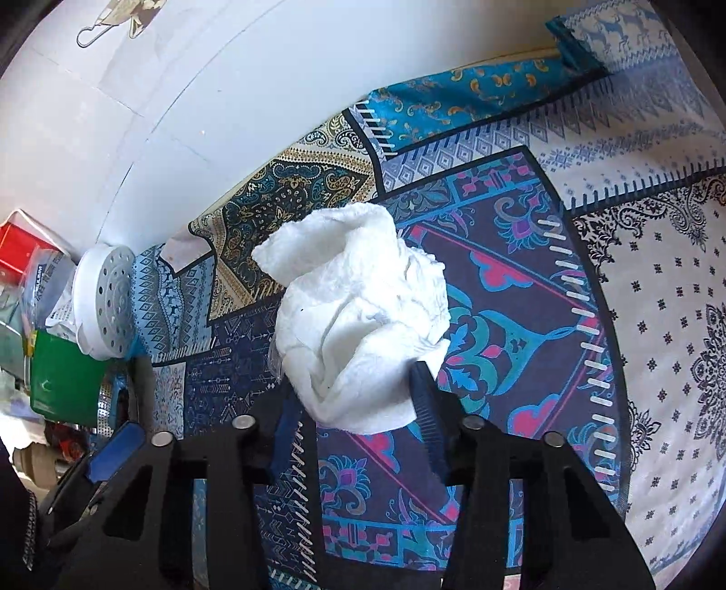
> Distance of point x=491, y=258 from camera < 6 centimeters? Answer in JSON.
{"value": false}
> I wonder if the crumpled white tissue at x=359, y=318 is further away from the camera than point x=218, y=276. Answer in JSON.
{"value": false}
> Estimate depth: point x=399, y=285. Report lengths in cm. A rough figure will do. Answer in JSON.
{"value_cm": 11}
> Camera distance of point x=223, y=348, in cm? A rough figure will do. Answer in JSON.
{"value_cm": 27}
> Let me know the depth of point x=259, y=461. Report lengths in cm. A rough figure will do. Answer in JSON.
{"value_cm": 6}
> Where along the depth axis is point x=552, y=101, counting from the camera, in cm? A rough figure will do. Answer in JSON.
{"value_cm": 14}
